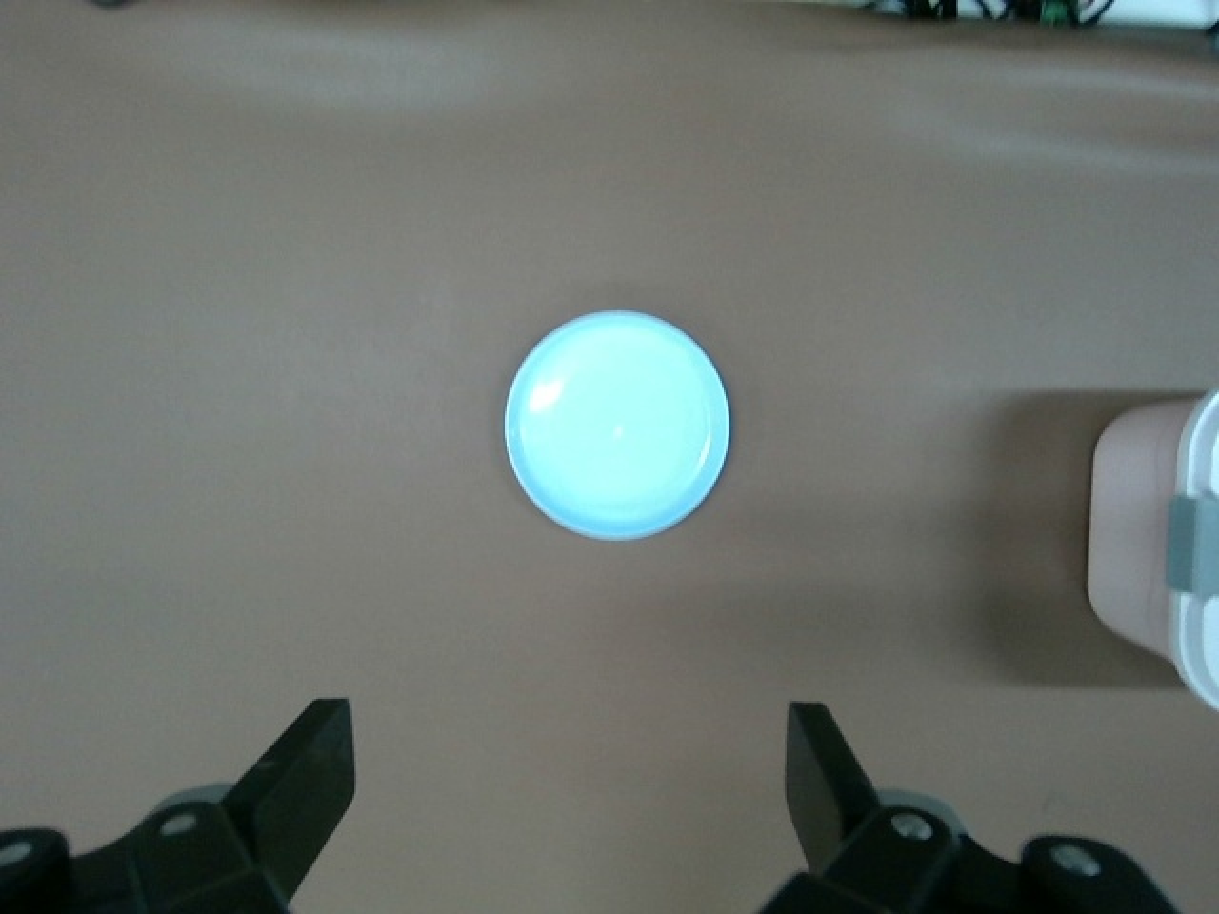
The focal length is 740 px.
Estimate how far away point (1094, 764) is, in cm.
64.0
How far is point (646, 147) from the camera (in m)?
0.62
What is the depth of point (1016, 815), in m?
0.64
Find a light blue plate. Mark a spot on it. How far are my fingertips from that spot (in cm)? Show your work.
Where the fingertips would meet: at (569, 744), depth ≈ 16.4 cm
Light blue plate: at (616, 417), depth ≈ 62.3 cm
Forward = object depth - fingertip depth = 62.3 - 16.4 = 45.9 cm
Right of the fingertips ≈ 1.1 cm
Down from the fingertips ≈ -10.2 cm
Straight-line distance = sqrt(forward^2 + right^2 + down^2) = sqrt(45.9^2 + 1.1^2 + (-10.2)^2) = 47.0 cm
